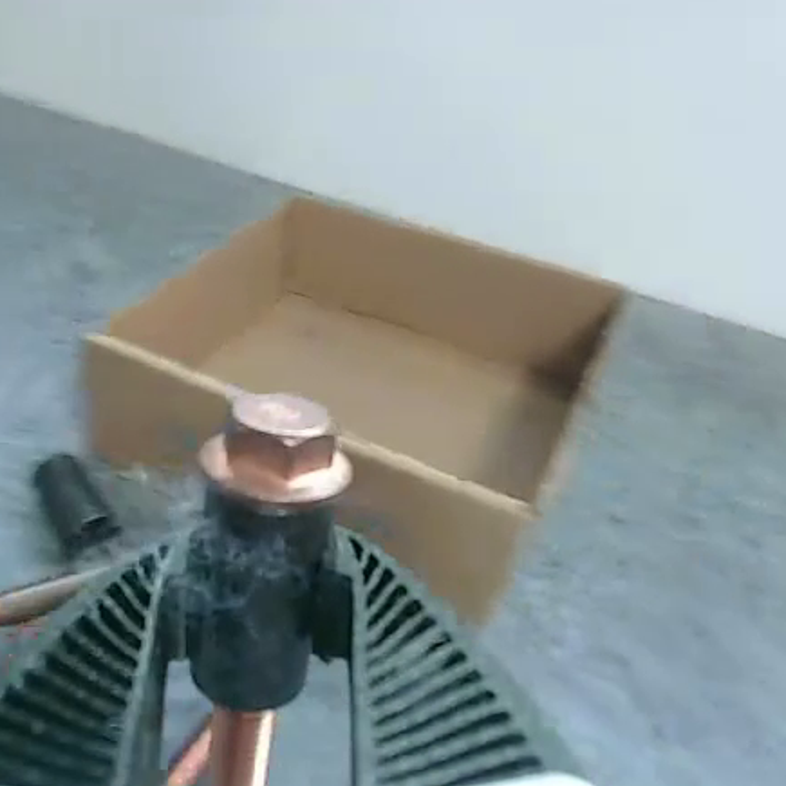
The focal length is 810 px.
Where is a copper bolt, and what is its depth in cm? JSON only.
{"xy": [277, 456], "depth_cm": 10.2}
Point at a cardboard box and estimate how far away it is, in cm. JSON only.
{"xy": [450, 349], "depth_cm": 36.9}
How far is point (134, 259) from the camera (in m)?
0.418
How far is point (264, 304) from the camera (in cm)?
37.9
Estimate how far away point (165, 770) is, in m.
0.207
